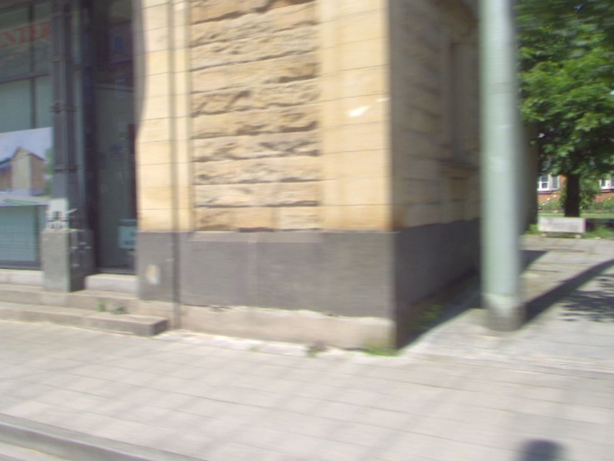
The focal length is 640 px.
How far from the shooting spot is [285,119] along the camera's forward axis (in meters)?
6.23

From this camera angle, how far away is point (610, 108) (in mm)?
17321

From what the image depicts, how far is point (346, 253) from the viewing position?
5882mm

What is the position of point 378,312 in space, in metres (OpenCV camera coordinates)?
(0.62, 0.70, 5.77)

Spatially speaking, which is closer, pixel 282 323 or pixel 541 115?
pixel 282 323

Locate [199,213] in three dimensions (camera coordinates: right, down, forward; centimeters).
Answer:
(-114, -18, 673)

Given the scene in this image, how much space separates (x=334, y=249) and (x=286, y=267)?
0.52m

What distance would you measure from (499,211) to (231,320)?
112 inches

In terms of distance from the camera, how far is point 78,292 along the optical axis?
755cm

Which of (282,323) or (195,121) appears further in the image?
(195,121)

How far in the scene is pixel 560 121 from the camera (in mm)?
18307

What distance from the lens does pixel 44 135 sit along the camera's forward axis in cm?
842

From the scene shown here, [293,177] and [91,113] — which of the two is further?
[91,113]

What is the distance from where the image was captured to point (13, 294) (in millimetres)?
7932

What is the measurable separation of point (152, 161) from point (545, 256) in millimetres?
7586

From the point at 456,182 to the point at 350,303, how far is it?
2.92 m

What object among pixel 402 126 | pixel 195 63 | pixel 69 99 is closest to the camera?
pixel 402 126

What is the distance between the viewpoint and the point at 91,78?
808 cm

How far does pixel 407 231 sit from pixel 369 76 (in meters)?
1.41

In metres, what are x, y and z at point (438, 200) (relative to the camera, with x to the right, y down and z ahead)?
(1.47, -0.33, 7.37)

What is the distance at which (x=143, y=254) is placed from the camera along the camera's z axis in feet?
22.7

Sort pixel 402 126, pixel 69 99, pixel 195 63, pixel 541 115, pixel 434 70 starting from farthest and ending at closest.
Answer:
pixel 541 115 > pixel 69 99 > pixel 434 70 > pixel 195 63 > pixel 402 126

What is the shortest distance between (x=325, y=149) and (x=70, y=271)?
11.9 ft
